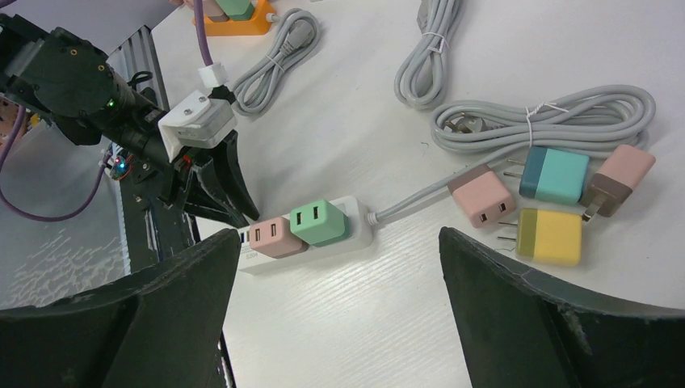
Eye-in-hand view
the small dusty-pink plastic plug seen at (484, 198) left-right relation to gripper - Right.
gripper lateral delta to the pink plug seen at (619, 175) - Right: 21cm.
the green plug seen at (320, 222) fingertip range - 16cm.
